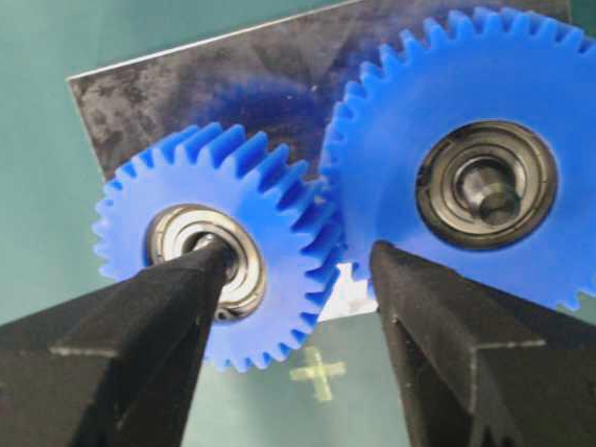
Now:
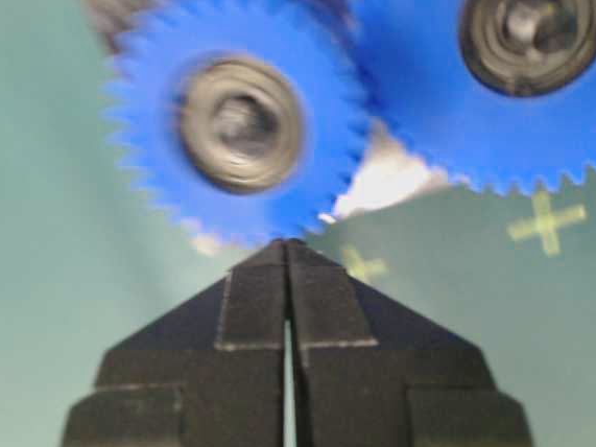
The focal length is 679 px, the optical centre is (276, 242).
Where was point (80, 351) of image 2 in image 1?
hidden
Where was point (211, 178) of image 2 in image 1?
hidden
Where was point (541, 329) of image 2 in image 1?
out of view
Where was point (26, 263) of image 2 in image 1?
out of view
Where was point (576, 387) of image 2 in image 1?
out of view
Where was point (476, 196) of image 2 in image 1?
hidden
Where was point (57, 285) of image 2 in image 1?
hidden
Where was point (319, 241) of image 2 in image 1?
hidden
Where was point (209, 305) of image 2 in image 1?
on the gripper
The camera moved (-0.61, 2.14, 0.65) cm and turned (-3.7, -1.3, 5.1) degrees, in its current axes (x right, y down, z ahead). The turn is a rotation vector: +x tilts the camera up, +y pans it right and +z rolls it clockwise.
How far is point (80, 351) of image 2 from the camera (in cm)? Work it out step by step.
Match in image 1: hidden, so can't triangulate
Depth ≈ 30.1 cm
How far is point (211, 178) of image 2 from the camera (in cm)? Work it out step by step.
Match in image 1: hidden, so can't triangulate
Depth ≈ 17.5 cm
